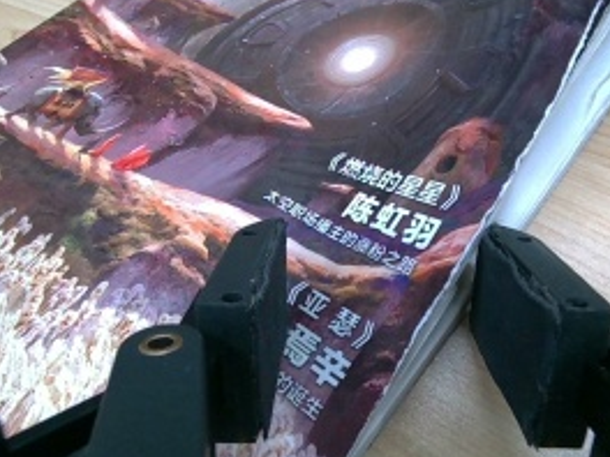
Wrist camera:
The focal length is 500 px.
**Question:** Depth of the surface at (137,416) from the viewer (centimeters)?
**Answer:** 5.5 cm

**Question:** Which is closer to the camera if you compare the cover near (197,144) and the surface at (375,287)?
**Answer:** the surface at (375,287)

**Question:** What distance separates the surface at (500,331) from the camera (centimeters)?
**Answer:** 8.3 cm

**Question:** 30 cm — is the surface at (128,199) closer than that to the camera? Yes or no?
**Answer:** yes

